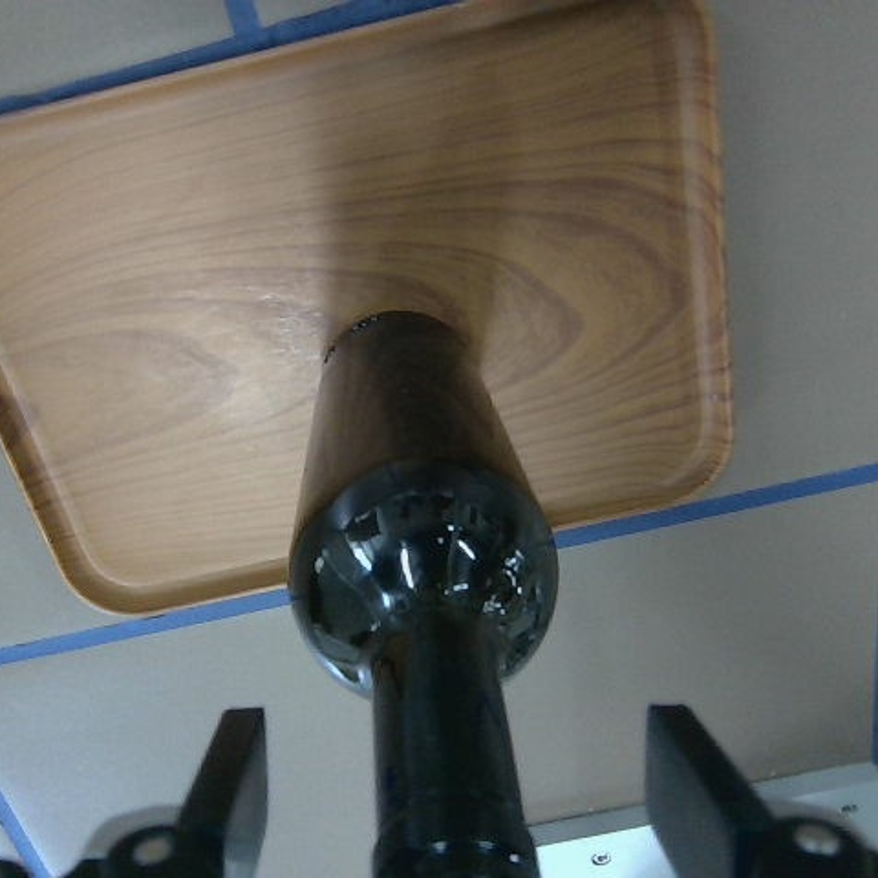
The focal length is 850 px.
how far is the tray at 145,255 in front of gripper along the direction its pointing
Roughly is fine. Say it as you would aloud.
Seven inches
Shift needed to aim at the tray at 145,255, excluding any forward motion? Roughly is fine. Say it as you would aloud.
Four inches to the left, four inches up
